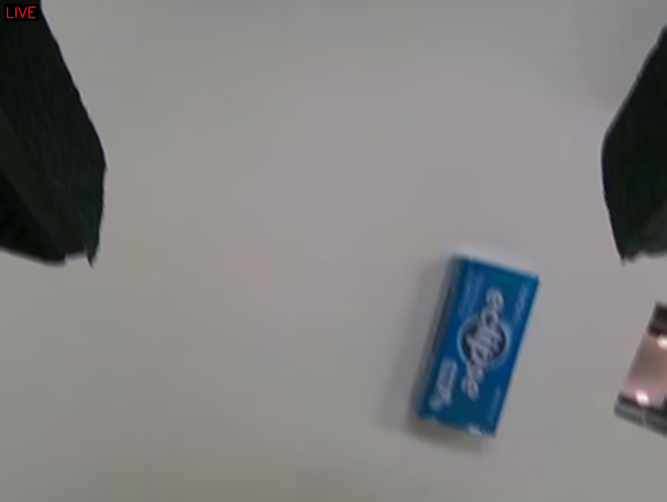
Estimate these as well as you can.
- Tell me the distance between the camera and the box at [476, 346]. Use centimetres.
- I'd say 33.6 cm.
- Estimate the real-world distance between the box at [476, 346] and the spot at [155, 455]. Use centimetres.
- Best guess: 15.9 cm.
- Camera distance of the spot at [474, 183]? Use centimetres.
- Approximately 35.3 cm.
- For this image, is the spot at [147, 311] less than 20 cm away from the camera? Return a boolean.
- false
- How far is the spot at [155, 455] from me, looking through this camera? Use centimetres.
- Around 34.3 cm.
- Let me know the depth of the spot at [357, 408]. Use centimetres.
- Maybe 35.3 cm.
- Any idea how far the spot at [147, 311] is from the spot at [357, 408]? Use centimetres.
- It's about 11.0 cm.
